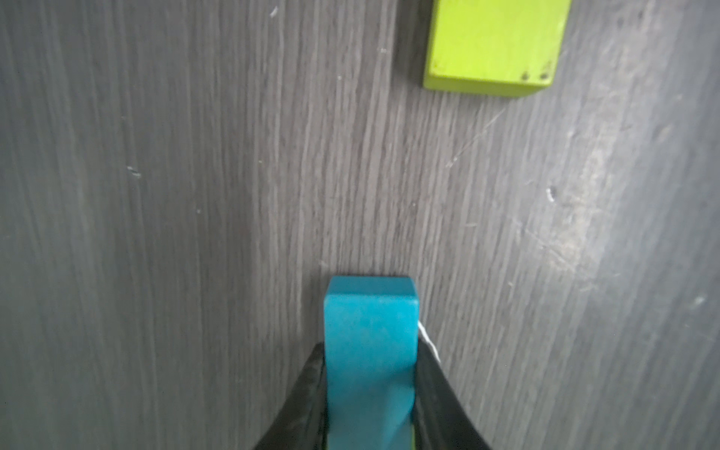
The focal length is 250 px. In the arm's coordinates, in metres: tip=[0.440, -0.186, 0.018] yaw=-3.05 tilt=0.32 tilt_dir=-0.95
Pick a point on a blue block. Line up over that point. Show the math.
Blue block: pixel (371, 305)
Spot straight below the gripper: (366, 359)
Gap right in the picture ≈ 0.005 m
Gap up in the picture ≈ 0.031 m
Picture right, in the arm's axes = (cos(yaw), sin(yaw)) = (cos(-3.05), sin(-3.05)) = (-0.996, -0.091)
Picture up, in the arm's axes = (-sin(yaw), cos(yaw)) = (0.091, -0.996)
Move = gap right * picture right + gap up * picture up = 0.005 * (-0.996, -0.091) + 0.031 * (0.091, -0.996) = (-0.002, -0.031) m
Goal = tip + move = (0.440, -0.186) + (-0.002, -0.031) = (0.438, -0.217) m
Length of the move = sqrt((-0.002)^2 + (-0.031)^2) = 0.031 m
Already lined up (within 0.02 m)? 0.031 >= 0.02, so no
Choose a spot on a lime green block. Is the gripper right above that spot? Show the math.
Lime green block: pixel (493, 47)
Spot straight below the gripper: (366, 359)
Gap right in the picture ≈ 0.033 m
Gap up in the picture ≈ 0.092 m
Picture right, in the arm's axes = (cos(yaw), sin(yaw)) = (cos(-3.05), sin(-3.05)) = (-0.996, -0.091)
Picture up, in the arm's axes = (-sin(yaw), cos(yaw)) = (0.091, -0.996)
Move = gap right * picture right + gap up * picture up = 0.033 * (-0.996, -0.091) + 0.092 * (0.091, -0.996) = (-0.024, -0.095) m
Goal = tip + move = (0.440, -0.186) + (-0.024, -0.095) = (0.416, -0.281) m
Length of the move = sqrt((-0.024)^2 + (-0.095)^2) = 0.098 m
Lined up (within 0.02 m)? 0.098 >= 0.02, so no
